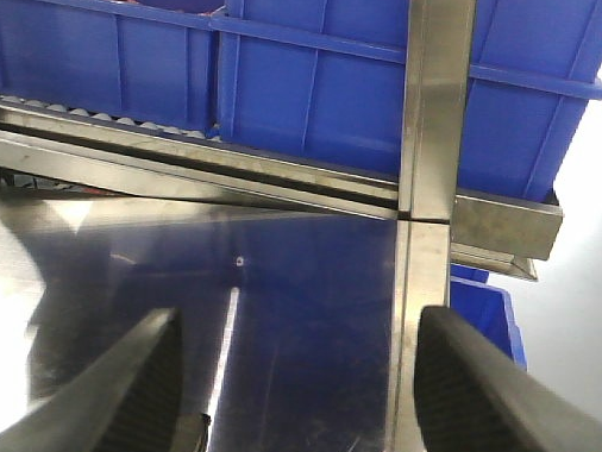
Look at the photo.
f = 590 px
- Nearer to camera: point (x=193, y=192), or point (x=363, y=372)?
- Point (x=363, y=372).
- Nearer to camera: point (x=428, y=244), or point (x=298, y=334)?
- Point (x=298, y=334).
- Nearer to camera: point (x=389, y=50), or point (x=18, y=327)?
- Point (x=18, y=327).
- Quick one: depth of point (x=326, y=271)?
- ~61.5cm.
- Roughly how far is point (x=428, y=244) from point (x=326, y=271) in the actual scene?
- ~12.3cm.
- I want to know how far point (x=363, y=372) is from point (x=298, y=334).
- ~7.2cm.
